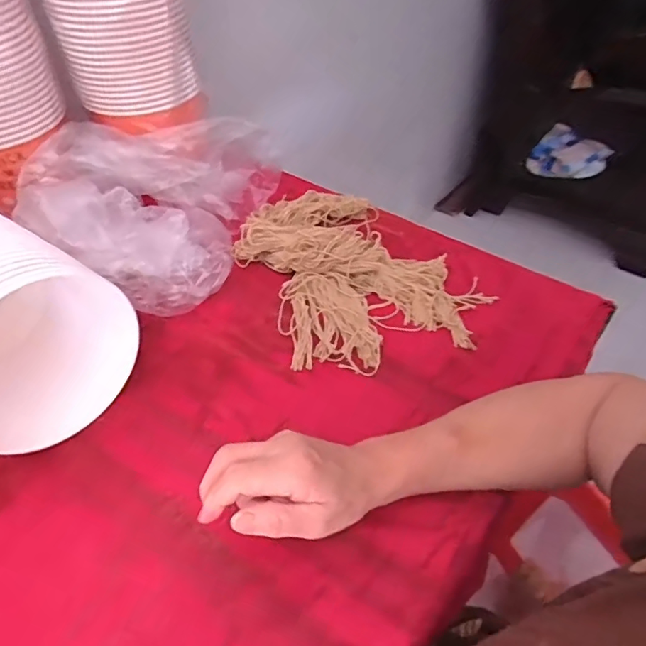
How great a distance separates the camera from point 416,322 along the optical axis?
559 mm

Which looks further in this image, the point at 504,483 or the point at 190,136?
the point at 190,136

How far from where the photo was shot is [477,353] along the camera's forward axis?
20.72 inches

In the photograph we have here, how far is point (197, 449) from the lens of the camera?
45.7 centimetres

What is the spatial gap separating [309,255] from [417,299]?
5.28 inches

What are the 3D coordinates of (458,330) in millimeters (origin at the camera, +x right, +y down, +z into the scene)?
(145, 8, 544)

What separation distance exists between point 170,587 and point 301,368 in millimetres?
227

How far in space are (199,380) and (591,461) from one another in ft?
1.165

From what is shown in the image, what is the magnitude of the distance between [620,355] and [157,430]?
1.992 m

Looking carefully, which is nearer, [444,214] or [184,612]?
[184,612]

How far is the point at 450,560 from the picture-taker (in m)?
0.380

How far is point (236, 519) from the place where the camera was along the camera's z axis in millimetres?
335

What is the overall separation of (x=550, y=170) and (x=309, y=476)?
181.6 centimetres

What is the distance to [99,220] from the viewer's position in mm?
527

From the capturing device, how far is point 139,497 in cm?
42.2

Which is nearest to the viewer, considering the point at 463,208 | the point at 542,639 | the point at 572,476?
the point at 542,639

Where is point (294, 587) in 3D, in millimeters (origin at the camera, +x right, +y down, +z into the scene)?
(-20, 191, 365)

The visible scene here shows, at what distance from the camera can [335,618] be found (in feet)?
1.156

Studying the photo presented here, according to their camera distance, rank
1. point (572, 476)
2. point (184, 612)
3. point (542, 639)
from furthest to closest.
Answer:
1. point (572, 476)
2. point (184, 612)
3. point (542, 639)

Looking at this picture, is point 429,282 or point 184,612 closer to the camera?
point 184,612

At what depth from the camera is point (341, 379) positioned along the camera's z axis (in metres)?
0.511

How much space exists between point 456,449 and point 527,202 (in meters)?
1.748

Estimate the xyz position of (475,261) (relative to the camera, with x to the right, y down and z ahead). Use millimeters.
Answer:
(189, -76, 625)
